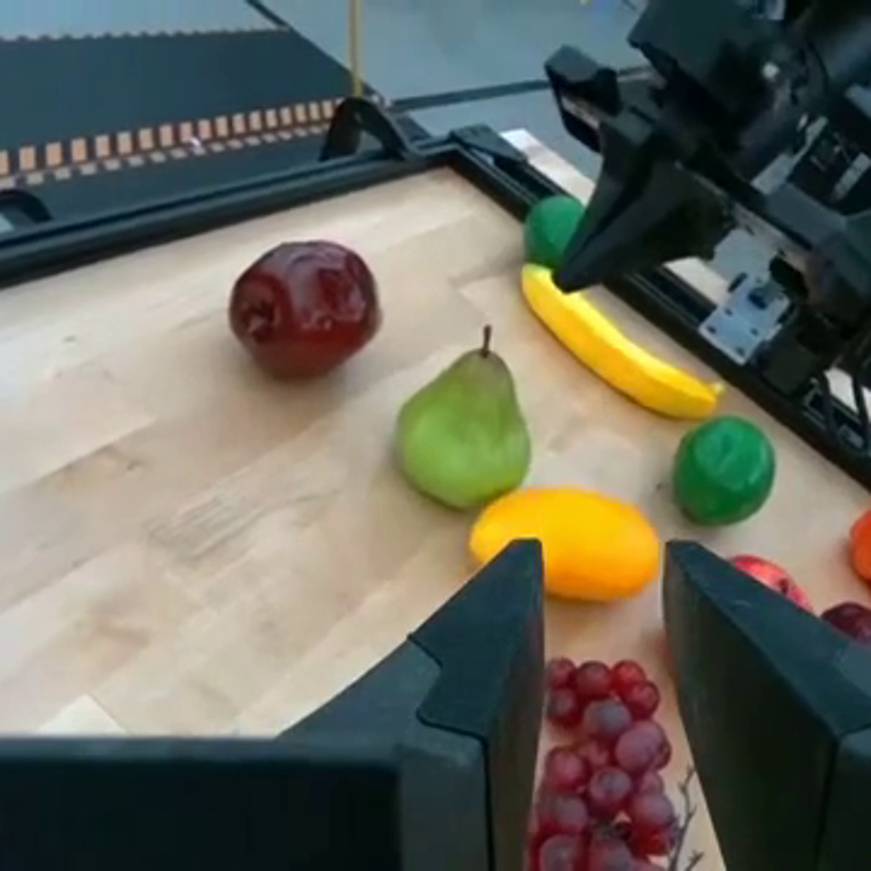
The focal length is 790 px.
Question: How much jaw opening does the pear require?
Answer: Around 7.0 cm.

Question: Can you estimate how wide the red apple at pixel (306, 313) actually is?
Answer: Around 7.8 cm.

